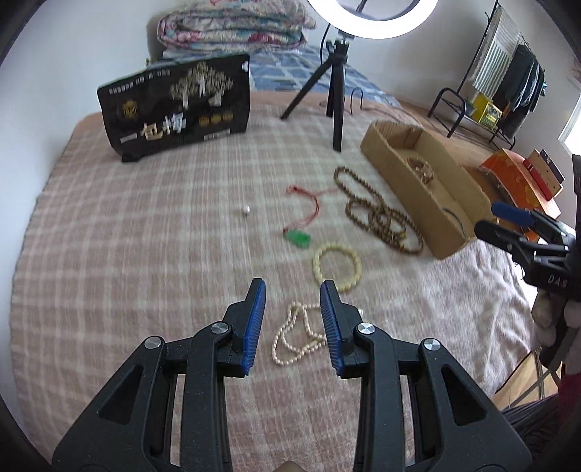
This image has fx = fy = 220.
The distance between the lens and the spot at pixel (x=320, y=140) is 38 cm.
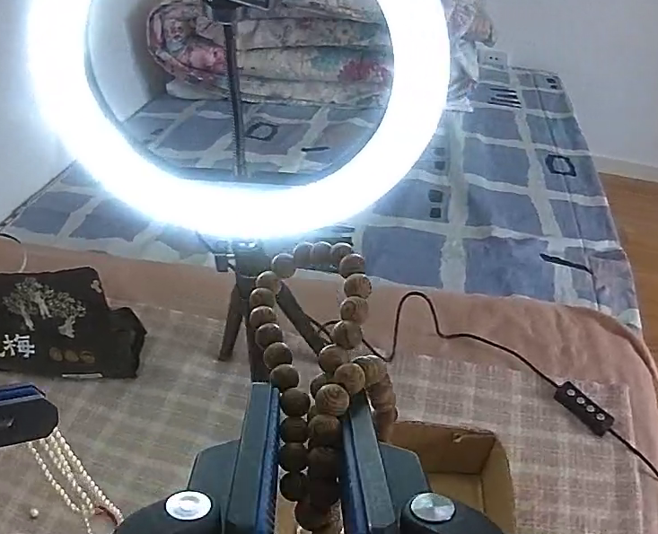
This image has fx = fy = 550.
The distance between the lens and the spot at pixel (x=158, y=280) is 68 cm.
